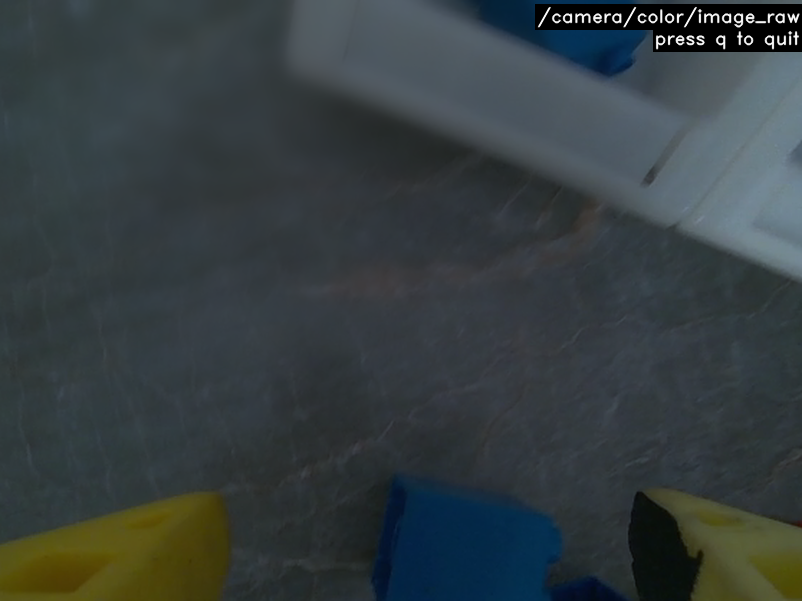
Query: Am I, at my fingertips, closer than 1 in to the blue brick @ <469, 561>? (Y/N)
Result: N.
